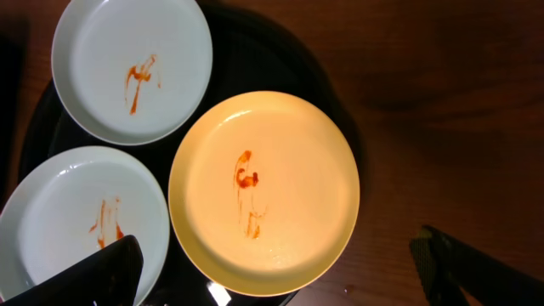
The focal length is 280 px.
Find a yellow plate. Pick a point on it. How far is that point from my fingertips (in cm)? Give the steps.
Where the fingertips would meet: pixel (268, 253), depth ≈ 9.5 cm
Yellow plate: pixel (263, 188), depth ≈ 26.7 cm
Forward = object depth - fingertip depth = 26.7 - 9.5 = 17.2 cm
Right of the fingertips ≈ -0.5 cm
Down from the fingertips ≈ 0.0 cm
Distance = √(forward² + right² + down²) = √(17.2² + (-0.5)² + 0.0²) = 17.2 cm
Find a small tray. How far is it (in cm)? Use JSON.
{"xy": [263, 62], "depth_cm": 29.5}
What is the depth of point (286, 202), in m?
0.26
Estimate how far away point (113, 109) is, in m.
0.31
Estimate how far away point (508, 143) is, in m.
0.25
